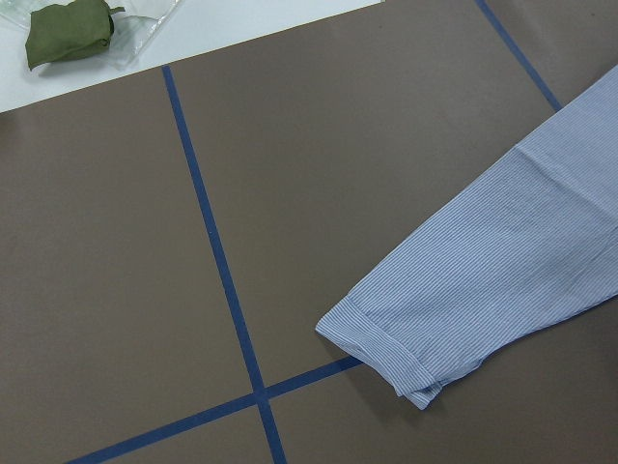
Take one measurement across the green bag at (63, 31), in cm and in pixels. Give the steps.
Physical size ≈ 12.7 cm
Edge pixels: (27, 40), (112, 21)
Size in the image = √((112 − 27)² + (40 − 21)²) = 87 px
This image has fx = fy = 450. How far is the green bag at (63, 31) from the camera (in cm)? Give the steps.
Depth = focal length × physical size ÷ size in the image = 450 × 12.7 ÷ 87 = 65.7 cm
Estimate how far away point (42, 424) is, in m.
0.385
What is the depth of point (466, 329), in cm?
40.3
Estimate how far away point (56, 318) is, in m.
0.422
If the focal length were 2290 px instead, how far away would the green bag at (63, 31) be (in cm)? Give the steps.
Depth = focal length × physical size ÷ size in the image = 2290 × 12.7 ÷ 87 = 334.3 cm
